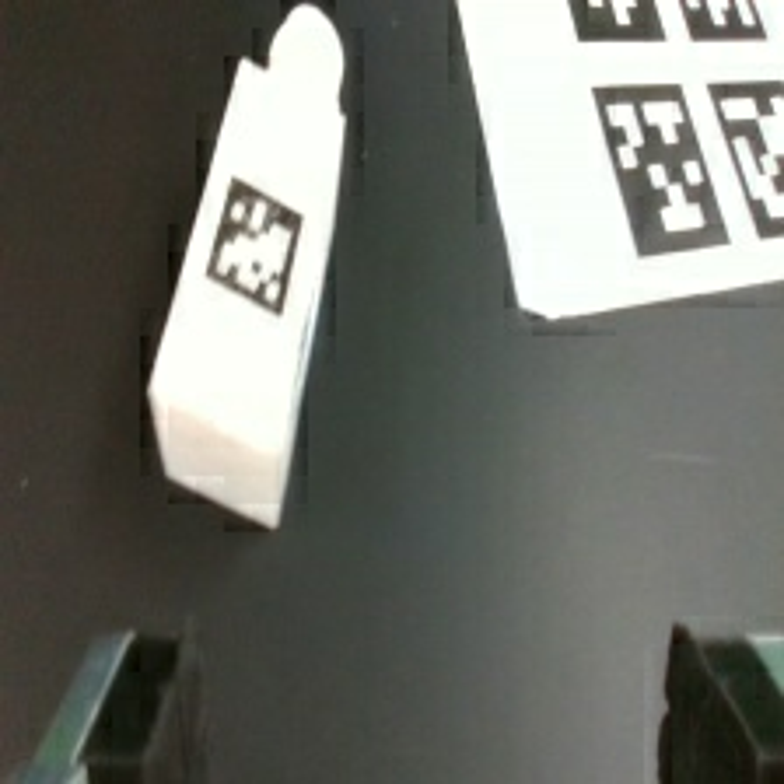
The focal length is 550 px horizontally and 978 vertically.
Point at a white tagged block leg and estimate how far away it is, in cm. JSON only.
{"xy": [229, 372], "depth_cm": 13.5}
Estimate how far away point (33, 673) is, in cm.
13.6
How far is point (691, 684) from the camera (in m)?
0.078
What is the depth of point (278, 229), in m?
0.150
